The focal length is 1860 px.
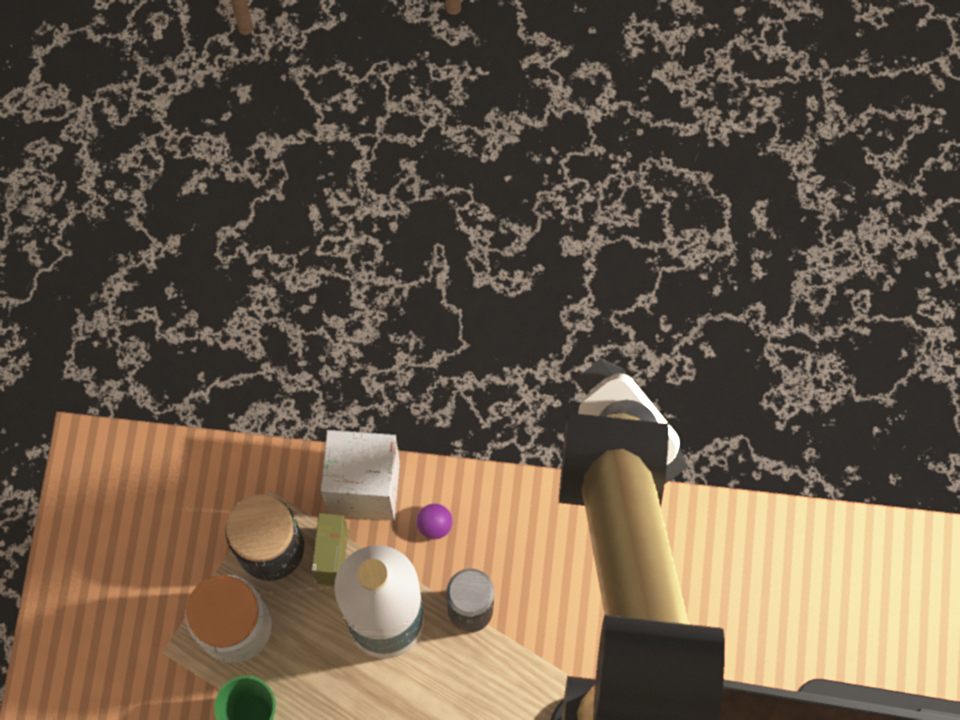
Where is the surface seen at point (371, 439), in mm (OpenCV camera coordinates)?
(-122, 90, 2094)

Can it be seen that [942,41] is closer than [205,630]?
No

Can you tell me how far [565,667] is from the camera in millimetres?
2154

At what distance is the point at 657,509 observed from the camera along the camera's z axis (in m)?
1.501

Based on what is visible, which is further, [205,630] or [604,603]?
[205,630]

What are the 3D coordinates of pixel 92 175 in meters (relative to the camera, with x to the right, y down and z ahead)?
(-0.688, -0.327, 3.296)

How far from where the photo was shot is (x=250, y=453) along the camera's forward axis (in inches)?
87.64

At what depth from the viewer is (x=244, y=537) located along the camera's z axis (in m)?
2.067

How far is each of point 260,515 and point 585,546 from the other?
0.392m

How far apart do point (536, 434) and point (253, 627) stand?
117.9 centimetres

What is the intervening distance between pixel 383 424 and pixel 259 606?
1115 millimetres

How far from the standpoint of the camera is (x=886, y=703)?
2134mm

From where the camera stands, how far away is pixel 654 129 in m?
3.326

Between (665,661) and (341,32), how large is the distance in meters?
2.251

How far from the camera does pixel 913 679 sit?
215.2cm

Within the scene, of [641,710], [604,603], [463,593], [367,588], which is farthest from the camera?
[463,593]

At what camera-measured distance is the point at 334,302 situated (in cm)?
323.0
